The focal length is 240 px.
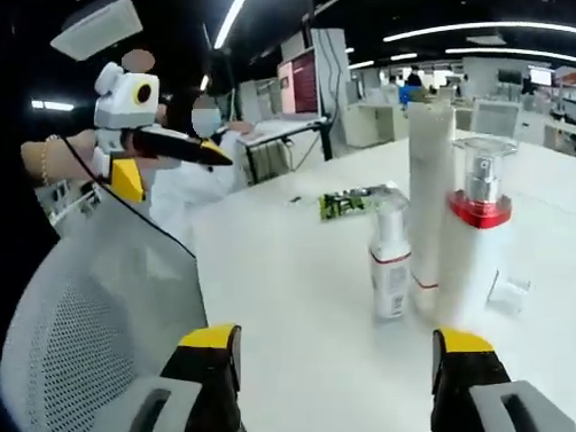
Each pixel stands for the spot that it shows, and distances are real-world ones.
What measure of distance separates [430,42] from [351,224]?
19.400 ft

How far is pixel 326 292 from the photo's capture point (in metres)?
0.264

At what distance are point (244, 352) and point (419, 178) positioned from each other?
226 millimetres

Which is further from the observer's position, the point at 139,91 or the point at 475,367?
the point at 139,91

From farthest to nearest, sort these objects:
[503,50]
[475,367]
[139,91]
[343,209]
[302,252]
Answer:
[503,50], [343,209], [302,252], [139,91], [475,367]

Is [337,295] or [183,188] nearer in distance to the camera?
[337,295]

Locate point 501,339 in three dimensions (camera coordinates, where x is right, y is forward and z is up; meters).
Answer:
(0.186, 0.132, -0.115)

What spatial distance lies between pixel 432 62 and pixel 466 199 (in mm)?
5995

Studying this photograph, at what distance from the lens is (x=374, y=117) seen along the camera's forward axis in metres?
3.577

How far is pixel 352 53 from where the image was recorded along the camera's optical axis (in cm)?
458.4

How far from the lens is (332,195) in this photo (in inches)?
19.59

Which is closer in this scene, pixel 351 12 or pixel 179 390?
pixel 179 390

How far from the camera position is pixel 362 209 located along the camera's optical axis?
1.348 feet

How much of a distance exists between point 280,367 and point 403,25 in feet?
19.400

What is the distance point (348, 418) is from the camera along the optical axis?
13.2cm

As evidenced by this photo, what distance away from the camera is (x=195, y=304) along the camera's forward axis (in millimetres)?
321

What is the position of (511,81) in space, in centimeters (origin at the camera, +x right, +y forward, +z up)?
(443.0, 279.5, 290.2)

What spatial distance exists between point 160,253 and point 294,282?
0.717 ft

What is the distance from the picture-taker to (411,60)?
416.4cm

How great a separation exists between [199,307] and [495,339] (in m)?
0.362

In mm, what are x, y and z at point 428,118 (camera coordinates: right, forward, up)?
(91, 132, 66)

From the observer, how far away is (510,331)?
0.437 ft

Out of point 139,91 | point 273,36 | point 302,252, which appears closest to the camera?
point 139,91
